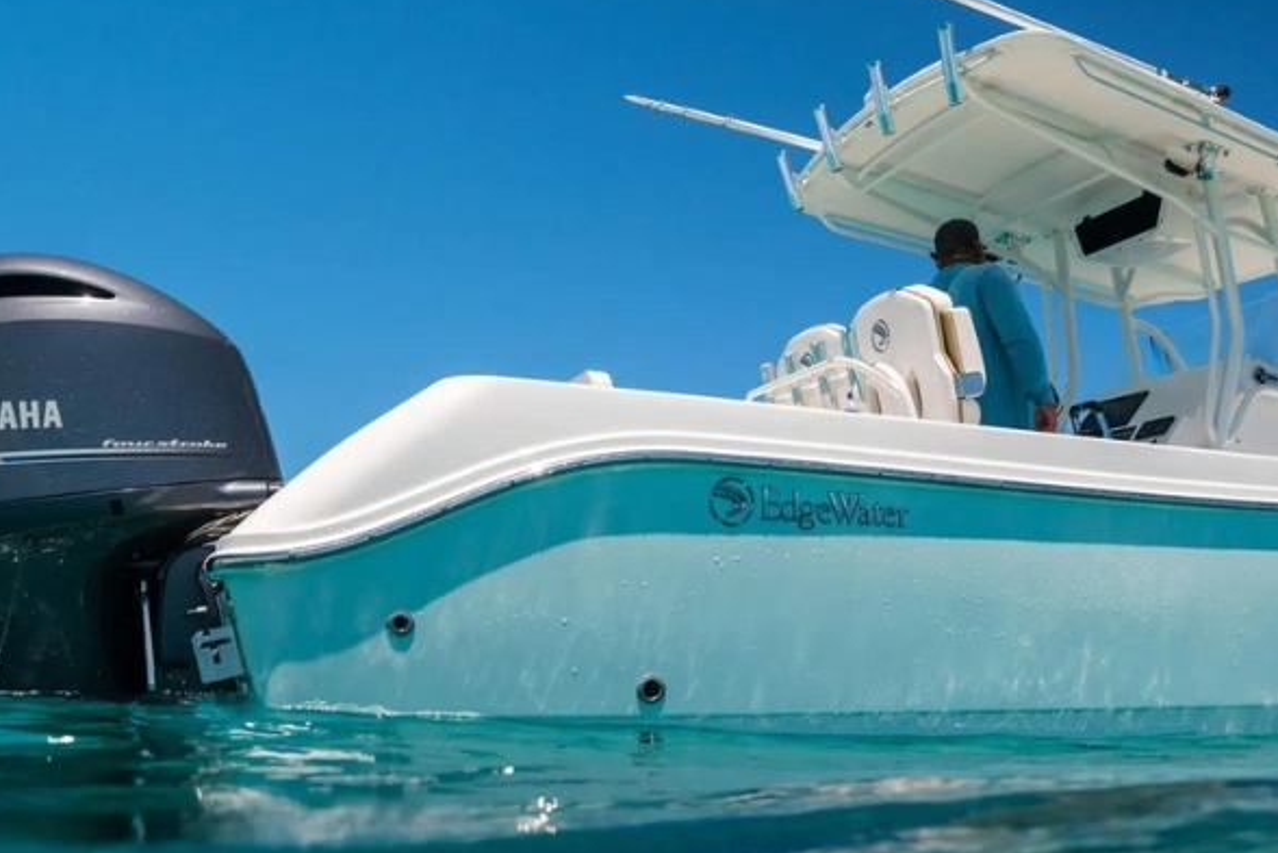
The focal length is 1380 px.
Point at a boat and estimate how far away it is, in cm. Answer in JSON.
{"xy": [795, 476], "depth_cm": 392.3}
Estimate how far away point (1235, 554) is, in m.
4.684
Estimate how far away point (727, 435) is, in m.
3.865
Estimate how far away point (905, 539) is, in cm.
406.9
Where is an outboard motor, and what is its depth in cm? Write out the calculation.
Location: (57, 472)
Edge pixels: (5, 259), (113, 697)
Span in pixels = sqrt((113 - 5)^2 + (697 - 259)^2) = 451 px
True span: about 119.6 cm
Distance = focal length * true span / span in pixels = 1380 * 119.6 / 451 = 366.0 cm
